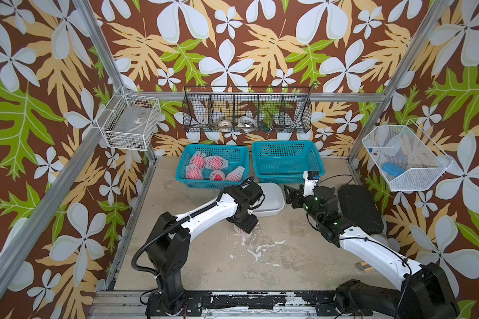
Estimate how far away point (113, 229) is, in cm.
89.8
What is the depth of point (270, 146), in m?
1.175
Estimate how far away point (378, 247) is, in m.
0.509
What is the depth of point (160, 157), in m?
1.257
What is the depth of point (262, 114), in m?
1.009
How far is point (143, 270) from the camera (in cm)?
49.3
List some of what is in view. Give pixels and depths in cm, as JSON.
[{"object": "silver object in wire basket", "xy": [247, 121], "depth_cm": 100.8}, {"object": "blue object in basket", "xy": [392, 168], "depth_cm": 80.4}, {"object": "tape roll in wire basket", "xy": [223, 123], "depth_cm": 98.0}]
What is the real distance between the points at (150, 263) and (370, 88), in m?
1.107
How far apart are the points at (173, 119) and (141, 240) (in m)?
0.603
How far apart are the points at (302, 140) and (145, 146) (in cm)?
82.9
